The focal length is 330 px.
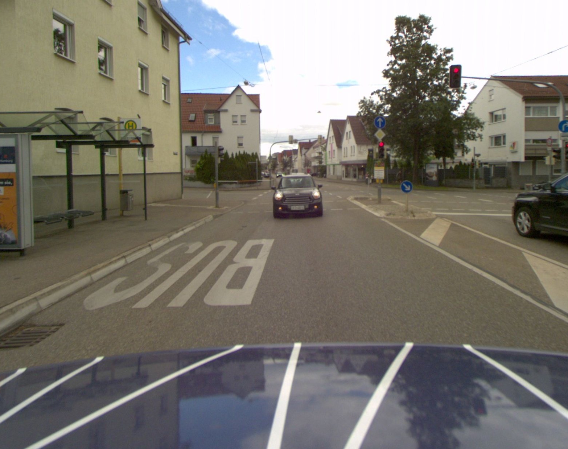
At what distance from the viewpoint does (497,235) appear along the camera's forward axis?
878 cm

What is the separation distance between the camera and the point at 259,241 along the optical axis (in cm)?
848

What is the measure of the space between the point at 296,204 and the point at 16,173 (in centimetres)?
740

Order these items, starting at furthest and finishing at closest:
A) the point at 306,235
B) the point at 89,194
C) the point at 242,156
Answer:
the point at 242,156 > the point at 89,194 > the point at 306,235

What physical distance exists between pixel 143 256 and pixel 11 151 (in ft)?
9.41

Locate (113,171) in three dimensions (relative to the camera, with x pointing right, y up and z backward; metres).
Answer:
(-6.80, 2.20, -13.43)

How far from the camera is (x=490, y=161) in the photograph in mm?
38655

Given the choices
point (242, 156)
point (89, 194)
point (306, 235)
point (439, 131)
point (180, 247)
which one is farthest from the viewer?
point (242, 156)

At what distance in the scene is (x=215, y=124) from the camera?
138ft

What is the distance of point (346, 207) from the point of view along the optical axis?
52.8 feet

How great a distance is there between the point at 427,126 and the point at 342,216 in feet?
84.2

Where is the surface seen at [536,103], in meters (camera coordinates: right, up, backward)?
(26.68, 12.70, -32.13)

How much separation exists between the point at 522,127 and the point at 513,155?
323 cm

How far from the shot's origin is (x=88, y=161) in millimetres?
11925

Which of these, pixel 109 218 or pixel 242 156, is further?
pixel 242 156

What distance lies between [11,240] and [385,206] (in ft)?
46.0

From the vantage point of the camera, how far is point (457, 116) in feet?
93.4

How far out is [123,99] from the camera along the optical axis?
13.7 m

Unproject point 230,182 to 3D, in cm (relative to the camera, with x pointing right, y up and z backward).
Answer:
(-519, 425, -3278)

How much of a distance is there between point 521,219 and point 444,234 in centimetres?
183

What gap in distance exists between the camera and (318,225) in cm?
1088

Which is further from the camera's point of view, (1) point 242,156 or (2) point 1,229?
(1) point 242,156

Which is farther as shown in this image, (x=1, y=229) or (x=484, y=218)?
(x=484, y=218)
